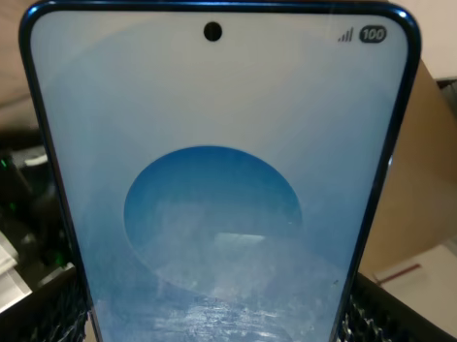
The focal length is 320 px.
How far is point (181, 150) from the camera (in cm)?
7.2
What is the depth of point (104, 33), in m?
0.06
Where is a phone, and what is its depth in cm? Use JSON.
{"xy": [219, 107], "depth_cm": 6.8}
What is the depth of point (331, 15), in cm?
5.9
